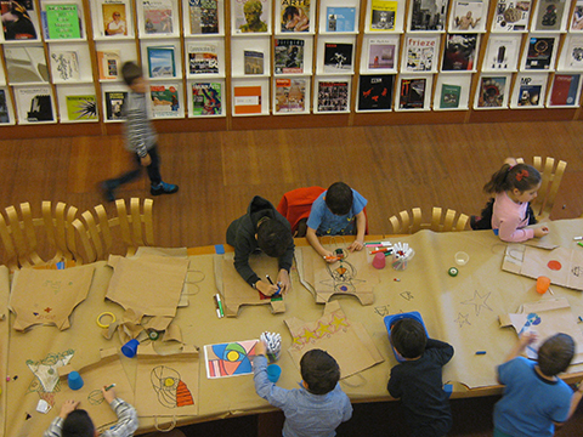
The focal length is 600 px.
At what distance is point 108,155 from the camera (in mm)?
5509

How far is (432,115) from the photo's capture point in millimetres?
5970

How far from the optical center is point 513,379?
280 cm

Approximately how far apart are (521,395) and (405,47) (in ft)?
12.2

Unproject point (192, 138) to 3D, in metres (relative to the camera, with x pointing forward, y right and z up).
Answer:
(5.73, -0.93, 0.75)

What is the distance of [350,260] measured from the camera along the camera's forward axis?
11.6 feet

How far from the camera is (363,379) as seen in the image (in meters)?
2.98

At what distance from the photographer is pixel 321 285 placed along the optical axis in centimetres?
338

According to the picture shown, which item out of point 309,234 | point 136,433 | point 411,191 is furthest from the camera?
point 411,191

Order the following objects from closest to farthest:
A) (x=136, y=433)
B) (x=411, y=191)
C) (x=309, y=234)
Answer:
(x=136, y=433), (x=309, y=234), (x=411, y=191)

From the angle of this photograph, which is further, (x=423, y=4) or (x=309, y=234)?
(x=423, y=4)

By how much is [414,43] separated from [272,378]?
3784mm

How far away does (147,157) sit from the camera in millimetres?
4754

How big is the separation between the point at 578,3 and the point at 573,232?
9.38ft

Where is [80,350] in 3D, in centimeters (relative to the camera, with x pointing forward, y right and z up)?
(309, -105, -66)

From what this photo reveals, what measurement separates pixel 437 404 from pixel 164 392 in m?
1.32

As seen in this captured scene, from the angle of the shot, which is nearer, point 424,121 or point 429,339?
point 429,339

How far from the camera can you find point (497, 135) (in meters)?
5.87

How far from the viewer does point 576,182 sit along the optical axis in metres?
5.34

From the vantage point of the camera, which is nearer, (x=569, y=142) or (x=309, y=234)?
(x=309, y=234)

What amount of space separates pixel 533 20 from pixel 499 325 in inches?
140

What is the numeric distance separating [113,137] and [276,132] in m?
1.51

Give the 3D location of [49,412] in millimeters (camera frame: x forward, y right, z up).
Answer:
(2857, -1113, -892)
